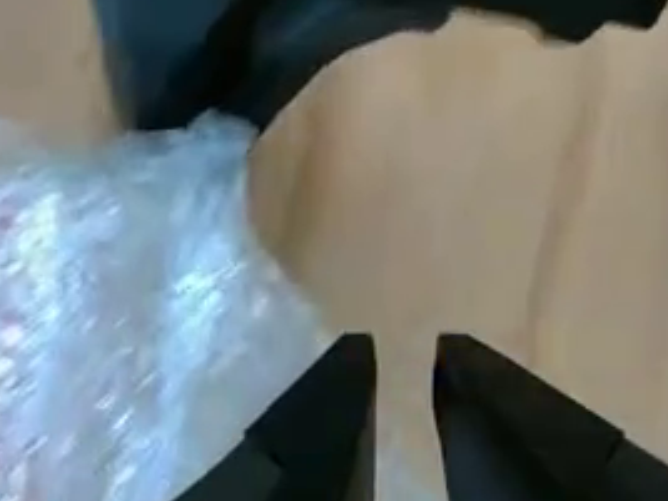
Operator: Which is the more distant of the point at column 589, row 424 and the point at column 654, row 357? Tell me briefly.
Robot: The farther one is the point at column 654, row 357.
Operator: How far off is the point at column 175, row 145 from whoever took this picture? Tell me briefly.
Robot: It's roughly 206 millimetres from the lens.
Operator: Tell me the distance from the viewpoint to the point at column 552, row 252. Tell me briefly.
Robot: Depth: 302 millimetres.
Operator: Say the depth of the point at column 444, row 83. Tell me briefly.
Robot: Close to 299 millimetres.
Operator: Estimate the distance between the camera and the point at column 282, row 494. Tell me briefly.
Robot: 64 millimetres, roughly.
